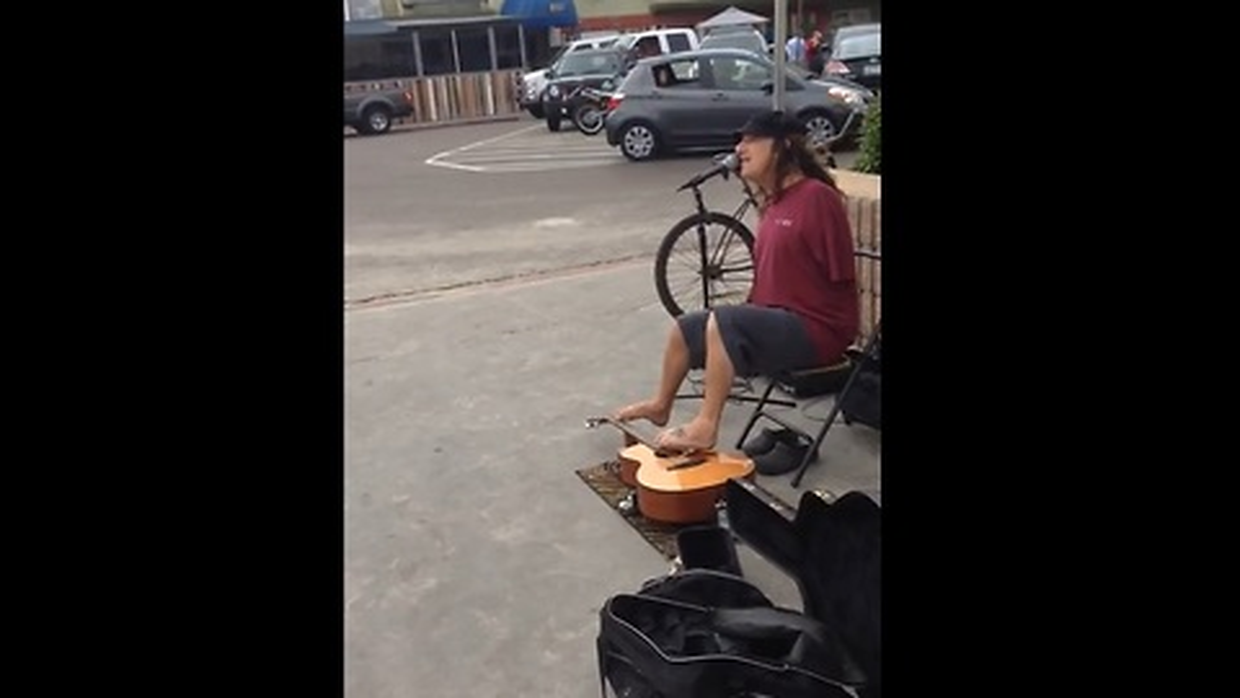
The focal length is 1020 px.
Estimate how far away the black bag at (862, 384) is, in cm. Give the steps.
Opposite edges: (878, 338), (878, 431)
Actual size ≈ 32.9 cm
Apparent size = 431 - 338 = 93 px
Distance from the camera = focal length * actual size / apparent size = 1020 * 32.9 / 93 = 360.8 cm
